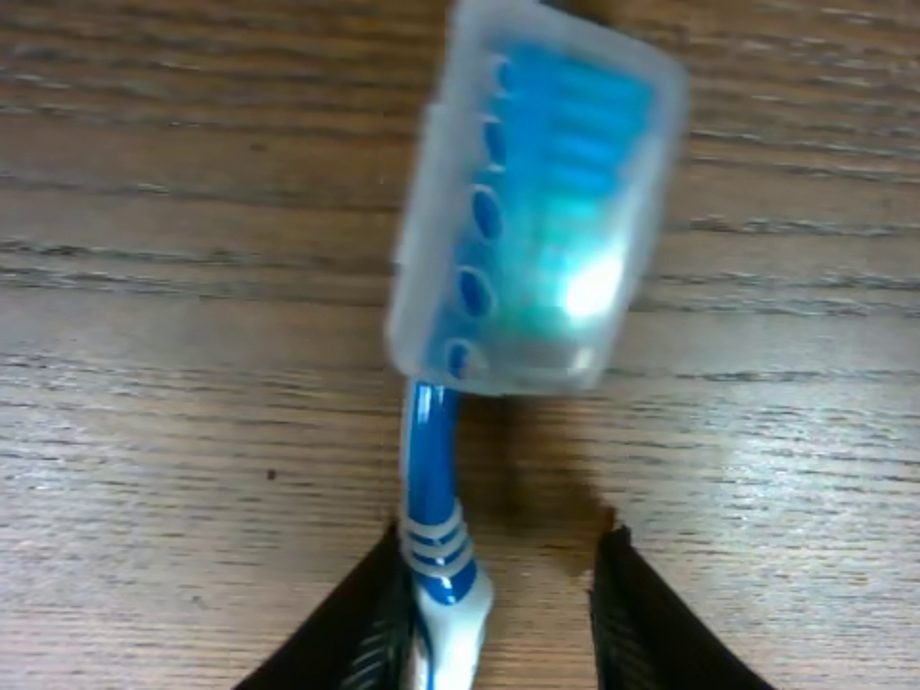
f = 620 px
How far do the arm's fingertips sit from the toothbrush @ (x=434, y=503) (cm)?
1.9
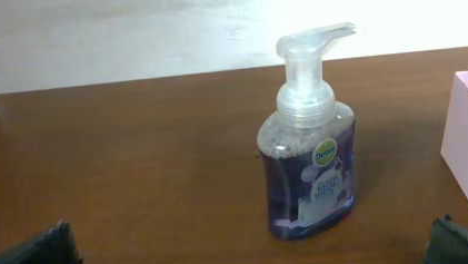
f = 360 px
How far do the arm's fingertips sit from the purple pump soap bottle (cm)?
16.7
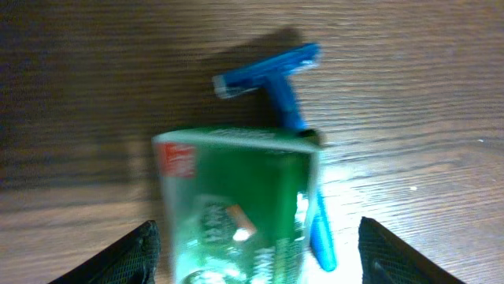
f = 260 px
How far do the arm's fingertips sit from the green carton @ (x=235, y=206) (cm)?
1.8
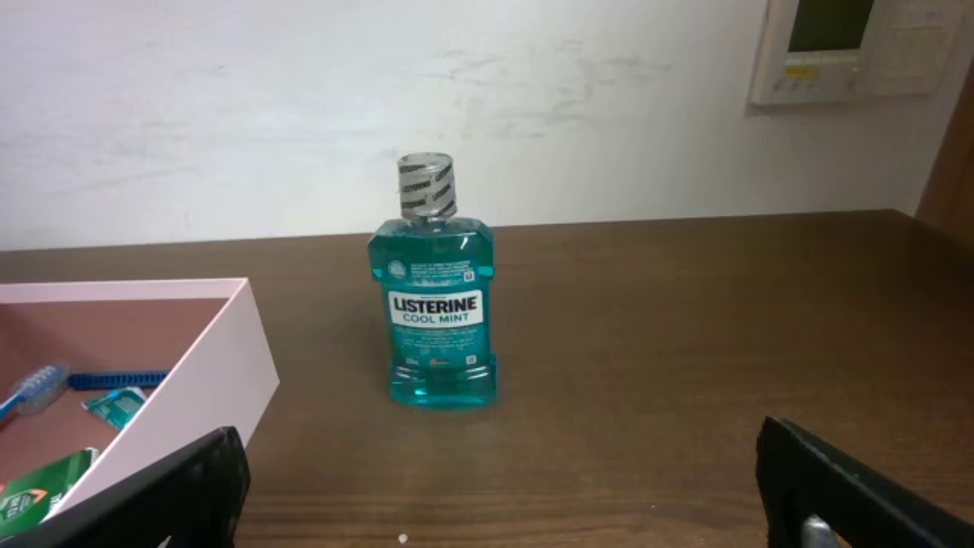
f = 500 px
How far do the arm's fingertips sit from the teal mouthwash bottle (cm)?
22.0
